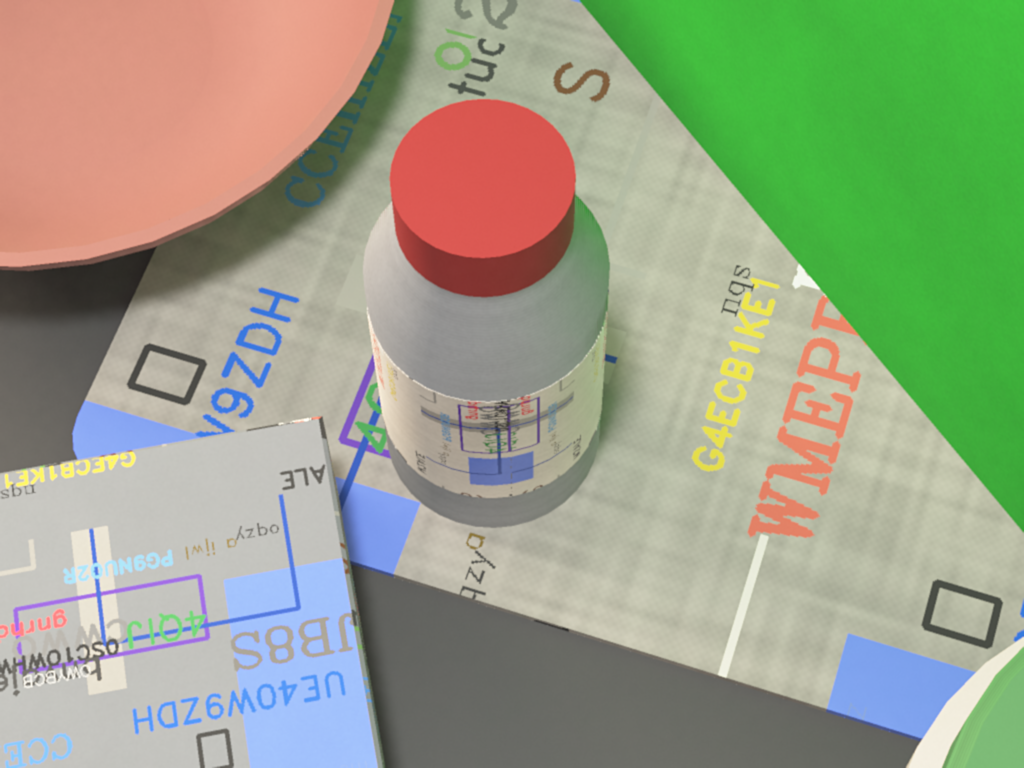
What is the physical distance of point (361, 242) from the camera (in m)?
0.45

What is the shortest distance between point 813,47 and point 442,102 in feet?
0.34

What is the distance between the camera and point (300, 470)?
39.0 centimetres

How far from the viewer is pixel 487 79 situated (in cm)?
46.7

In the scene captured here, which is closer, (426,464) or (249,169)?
(426,464)

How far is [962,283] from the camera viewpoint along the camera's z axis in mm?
386

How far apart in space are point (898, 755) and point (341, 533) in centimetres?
11.3

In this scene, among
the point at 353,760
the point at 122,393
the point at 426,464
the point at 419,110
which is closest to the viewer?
the point at 353,760

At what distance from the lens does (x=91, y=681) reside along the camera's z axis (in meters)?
0.37

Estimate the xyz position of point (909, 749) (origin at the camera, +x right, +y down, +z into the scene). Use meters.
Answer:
(0.075, 0.069, 0.402)

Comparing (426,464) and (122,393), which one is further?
(122,393)

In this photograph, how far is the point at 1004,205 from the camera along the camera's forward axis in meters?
0.36

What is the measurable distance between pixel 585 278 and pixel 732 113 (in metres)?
0.09

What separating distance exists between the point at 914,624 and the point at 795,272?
8.0 cm

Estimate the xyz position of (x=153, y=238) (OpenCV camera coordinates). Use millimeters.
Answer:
(-68, -28, 405)

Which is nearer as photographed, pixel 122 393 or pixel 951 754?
pixel 951 754

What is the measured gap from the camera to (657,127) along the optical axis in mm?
461

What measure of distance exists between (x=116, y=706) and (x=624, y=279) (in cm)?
14.1

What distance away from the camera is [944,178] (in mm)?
371

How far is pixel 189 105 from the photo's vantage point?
46.0 centimetres

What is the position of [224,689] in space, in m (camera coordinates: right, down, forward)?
(-0.050, 0.053, 0.372)

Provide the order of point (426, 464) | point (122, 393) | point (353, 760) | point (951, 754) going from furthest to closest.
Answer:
point (122, 393) > point (426, 464) > point (353, 760) > point (951, 754)

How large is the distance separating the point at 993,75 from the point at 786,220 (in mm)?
104
